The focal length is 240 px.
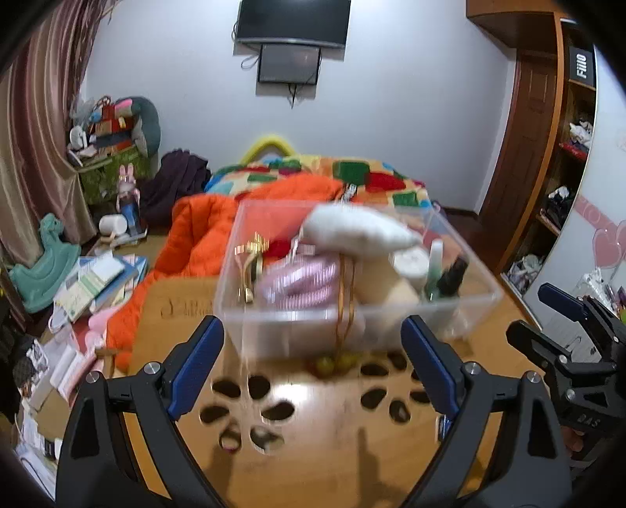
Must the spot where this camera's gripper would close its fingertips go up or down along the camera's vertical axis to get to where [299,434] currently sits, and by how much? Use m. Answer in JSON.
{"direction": "down", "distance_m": 0.109}

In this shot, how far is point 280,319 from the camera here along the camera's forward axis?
0.153 metres

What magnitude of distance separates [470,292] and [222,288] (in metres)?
0.249

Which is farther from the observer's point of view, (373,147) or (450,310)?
(373,147)

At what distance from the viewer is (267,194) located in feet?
1.274

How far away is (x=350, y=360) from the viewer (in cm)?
19.4

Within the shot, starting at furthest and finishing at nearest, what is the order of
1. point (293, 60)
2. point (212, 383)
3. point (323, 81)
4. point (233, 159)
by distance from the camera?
point (233, 159)
point (323, 81)
point (293, 60)
point (212, 383)

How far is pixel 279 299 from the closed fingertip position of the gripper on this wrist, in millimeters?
37

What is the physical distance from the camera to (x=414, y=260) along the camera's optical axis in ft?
0.921

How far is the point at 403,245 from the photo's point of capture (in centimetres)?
17.9

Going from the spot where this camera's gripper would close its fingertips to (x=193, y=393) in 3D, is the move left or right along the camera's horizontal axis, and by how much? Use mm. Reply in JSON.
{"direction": "left", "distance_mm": 45}

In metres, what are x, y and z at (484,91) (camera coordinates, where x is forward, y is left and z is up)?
(1.416, -1.599, 1.500)

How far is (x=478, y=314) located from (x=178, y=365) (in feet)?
0.823

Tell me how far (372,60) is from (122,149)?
1.851 meters

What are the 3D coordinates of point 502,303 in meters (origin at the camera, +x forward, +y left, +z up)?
(0.285, -0.298, -0.080)

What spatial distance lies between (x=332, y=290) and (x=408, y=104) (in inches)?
77.13

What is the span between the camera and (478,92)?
142.9 centimetres

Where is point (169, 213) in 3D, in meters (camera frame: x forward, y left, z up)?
(0.781, 0.540, 0.147)

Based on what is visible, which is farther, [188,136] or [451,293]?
[188,136]

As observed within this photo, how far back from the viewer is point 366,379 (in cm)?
19.4

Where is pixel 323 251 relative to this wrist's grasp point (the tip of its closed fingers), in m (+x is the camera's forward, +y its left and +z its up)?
(0.051, -0.008, 0.036)

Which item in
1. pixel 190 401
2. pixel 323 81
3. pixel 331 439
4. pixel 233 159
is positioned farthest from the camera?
pixel 233 159

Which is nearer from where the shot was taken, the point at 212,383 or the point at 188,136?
the point at 212,383

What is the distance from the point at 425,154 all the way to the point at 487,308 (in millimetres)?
2037

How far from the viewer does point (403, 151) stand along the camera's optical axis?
1.789 m

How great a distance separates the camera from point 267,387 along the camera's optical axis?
180 millimetres

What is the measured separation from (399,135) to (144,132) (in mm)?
1942
